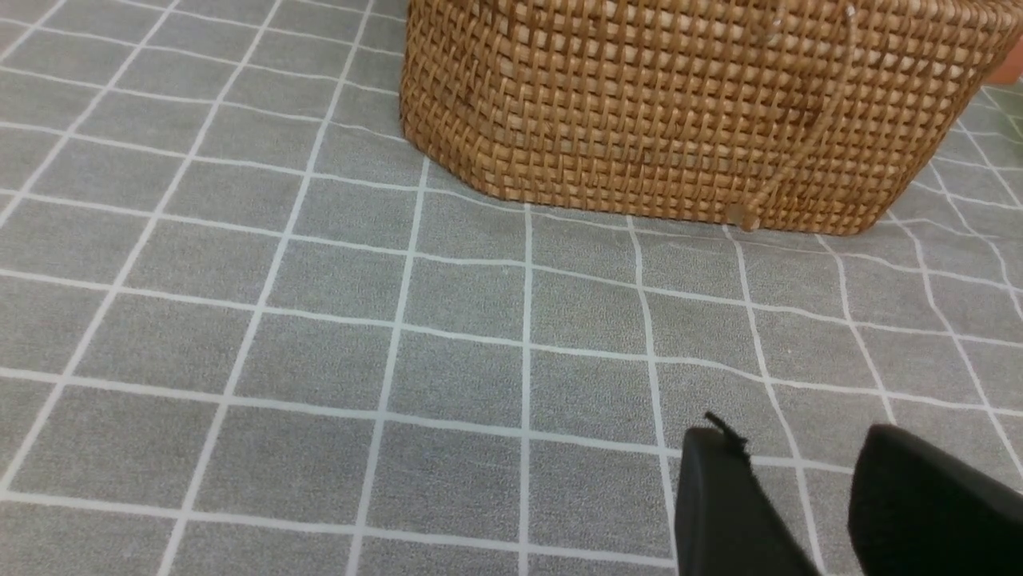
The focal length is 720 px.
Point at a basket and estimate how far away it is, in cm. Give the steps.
Position in the image: (678, 104)
Endpoints: (400, 117), (958, 117)
Span in pixels = 958 - 400 = 558 px
True span ≈ 25.1 cm
Depth = focal length * true span / span in pixels = 720 * 25.1 / 558 = 32.4 cm
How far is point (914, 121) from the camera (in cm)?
31.4
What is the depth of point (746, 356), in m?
0.29
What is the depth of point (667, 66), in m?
0.29
